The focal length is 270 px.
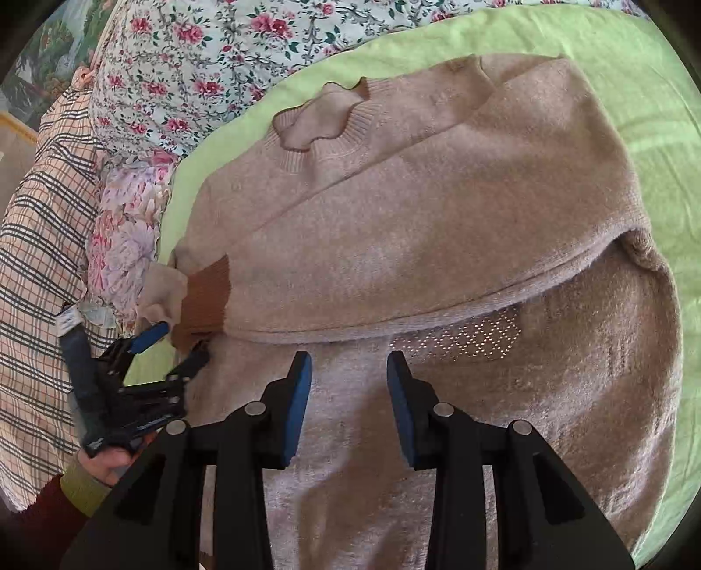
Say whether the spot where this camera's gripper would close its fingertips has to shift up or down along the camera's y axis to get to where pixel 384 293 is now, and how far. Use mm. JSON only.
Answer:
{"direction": "up", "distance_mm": 35}

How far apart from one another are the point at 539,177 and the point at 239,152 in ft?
1.095

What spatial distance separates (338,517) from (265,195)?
0.278 meters

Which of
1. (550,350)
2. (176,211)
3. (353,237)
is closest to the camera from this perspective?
(550,350)

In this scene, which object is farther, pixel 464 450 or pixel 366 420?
pixel 366 420

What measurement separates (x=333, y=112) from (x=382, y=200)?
0.376 feet

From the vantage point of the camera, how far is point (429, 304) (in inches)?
5.91

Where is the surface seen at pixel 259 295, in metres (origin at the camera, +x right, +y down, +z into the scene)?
(-0.072, 0.004, 0.210)

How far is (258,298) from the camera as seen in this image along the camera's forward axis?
210mm

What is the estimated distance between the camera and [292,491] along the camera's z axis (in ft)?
0.498

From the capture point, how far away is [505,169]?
135 mm

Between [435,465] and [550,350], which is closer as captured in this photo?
[435,465]

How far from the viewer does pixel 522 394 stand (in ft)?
0.326

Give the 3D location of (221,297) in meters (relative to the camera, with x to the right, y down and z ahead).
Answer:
(-0.122, 0.006, 0.239)

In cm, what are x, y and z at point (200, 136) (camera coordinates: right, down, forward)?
(-27.3, -28.3, 38.1)

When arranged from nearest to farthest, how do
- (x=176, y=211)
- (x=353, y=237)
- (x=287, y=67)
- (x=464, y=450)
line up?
(x=464, y=450)
(x=353, y=237)
(x=287, y=67)
(x=176, y=211)

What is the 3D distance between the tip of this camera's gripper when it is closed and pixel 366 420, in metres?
0.045

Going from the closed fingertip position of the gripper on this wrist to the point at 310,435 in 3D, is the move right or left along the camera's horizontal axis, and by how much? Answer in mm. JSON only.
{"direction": "left", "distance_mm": 26}

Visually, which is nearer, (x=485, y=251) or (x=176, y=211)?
(x=485, y=251)

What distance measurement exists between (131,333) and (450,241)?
1.928 ft

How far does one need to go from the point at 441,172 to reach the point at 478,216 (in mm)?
43

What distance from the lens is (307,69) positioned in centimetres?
24.8

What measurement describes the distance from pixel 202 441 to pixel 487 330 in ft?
0.445

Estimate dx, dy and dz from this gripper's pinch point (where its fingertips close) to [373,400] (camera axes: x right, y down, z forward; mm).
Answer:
(14, 28, 20)

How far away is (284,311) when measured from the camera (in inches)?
7.67

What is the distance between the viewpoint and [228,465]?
5.3cm

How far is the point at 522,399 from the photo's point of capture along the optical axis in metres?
0.098
